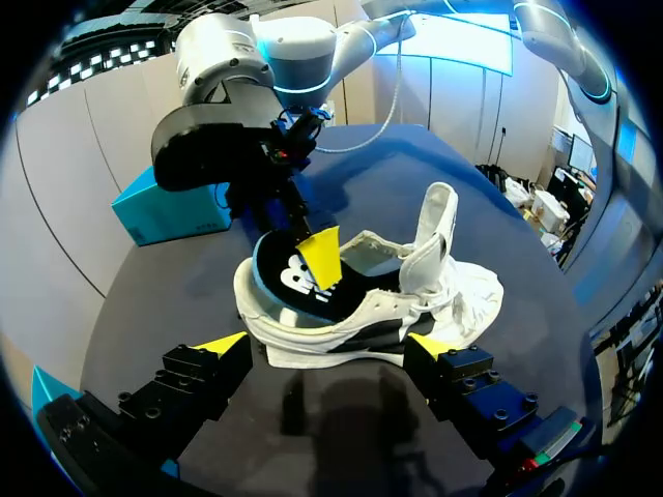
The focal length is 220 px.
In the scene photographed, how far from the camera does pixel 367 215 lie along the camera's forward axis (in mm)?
382

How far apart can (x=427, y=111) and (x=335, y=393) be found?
7.418 ft

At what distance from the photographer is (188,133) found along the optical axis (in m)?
0.090

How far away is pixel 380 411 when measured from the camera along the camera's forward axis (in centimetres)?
17.4

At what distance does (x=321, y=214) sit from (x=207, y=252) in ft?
1.026

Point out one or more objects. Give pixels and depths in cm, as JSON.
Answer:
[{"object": "shoe", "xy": [394, 300], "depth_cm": 14.8}]

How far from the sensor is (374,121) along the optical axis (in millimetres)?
1843

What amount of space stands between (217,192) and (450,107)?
7.247 feet

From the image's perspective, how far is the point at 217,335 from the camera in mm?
247

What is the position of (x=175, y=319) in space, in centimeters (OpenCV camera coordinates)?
(-23.6, 10.0, 26.5)

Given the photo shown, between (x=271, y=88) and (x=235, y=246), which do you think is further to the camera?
(x=235, y=246)

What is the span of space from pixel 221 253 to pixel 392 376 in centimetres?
32.8

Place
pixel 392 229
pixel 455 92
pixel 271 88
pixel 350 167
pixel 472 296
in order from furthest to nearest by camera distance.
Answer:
pixel 455 92
pixel 350 167
pixel 392 229
pixel 472 296
pixel 271 88

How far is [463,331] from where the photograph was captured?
0.171 m

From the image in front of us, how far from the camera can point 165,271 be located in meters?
0.337

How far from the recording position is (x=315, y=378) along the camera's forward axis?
0.678 feet

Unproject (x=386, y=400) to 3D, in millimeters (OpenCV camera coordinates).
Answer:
(59, 149, 182)

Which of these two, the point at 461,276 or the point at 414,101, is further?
the point at 414,101
